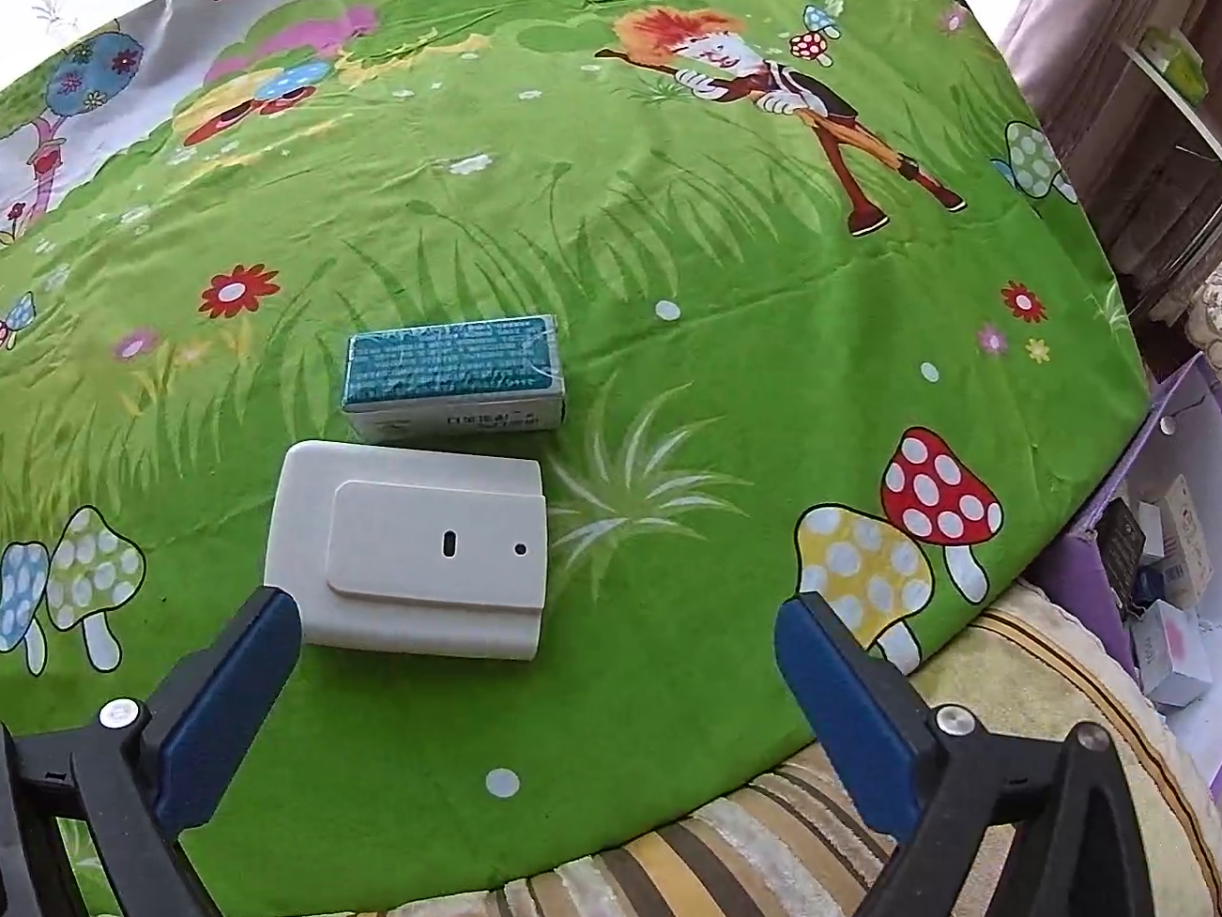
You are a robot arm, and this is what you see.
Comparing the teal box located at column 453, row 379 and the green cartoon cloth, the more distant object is the green cartoon cloth.
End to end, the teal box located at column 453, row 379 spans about 0.068 metres.
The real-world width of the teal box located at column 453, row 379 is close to 0.035 metres.
